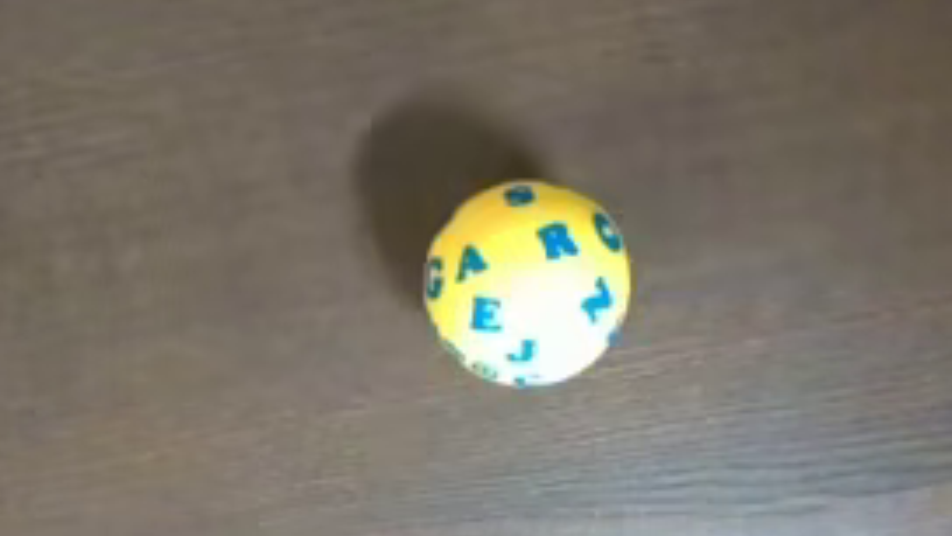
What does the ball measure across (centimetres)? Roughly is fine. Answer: 6
